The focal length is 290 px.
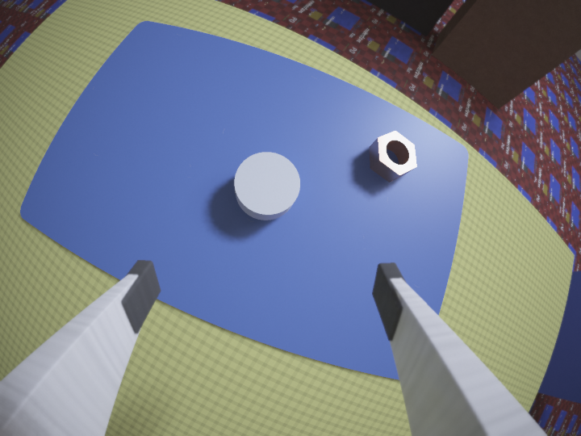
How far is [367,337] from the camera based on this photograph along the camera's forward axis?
22.0 centimetres

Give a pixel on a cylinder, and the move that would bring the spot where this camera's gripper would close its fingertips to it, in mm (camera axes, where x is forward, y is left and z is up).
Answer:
(266,186), offset (105, 7, 47)

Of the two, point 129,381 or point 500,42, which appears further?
point 500,42

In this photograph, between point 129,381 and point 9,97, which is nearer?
point 129,381

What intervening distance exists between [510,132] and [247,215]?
182.4 centimetres

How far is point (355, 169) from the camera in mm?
249

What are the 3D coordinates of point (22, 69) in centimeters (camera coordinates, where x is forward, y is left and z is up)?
(21.7, 35.0, 19.3)

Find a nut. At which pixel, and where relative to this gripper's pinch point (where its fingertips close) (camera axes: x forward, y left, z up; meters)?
(399, 149), offset (0.145, -0.113, 0.088)

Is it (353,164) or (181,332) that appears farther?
(353,164)

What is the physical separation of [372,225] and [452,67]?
1623mm

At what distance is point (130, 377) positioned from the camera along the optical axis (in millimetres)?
185

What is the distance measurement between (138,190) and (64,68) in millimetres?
206

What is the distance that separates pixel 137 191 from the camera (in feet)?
0.70

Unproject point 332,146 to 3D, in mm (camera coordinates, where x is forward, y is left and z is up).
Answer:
(250, -38, 64)

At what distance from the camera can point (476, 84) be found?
1.29 meters

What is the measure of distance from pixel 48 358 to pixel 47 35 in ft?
1.44

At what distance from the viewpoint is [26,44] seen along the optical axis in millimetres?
223

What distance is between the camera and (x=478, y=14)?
922mm

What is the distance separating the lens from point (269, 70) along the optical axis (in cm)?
25.7
